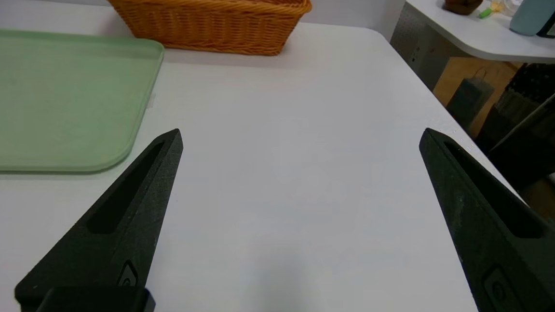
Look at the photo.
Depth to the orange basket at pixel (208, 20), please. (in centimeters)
43.1 cm
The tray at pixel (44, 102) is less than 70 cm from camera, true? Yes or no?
Yes
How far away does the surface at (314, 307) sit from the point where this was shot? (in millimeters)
219 mm
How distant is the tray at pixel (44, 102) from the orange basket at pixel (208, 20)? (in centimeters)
22.7 cm
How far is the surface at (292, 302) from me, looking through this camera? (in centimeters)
21.9 cm
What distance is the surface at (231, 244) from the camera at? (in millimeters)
246 mm
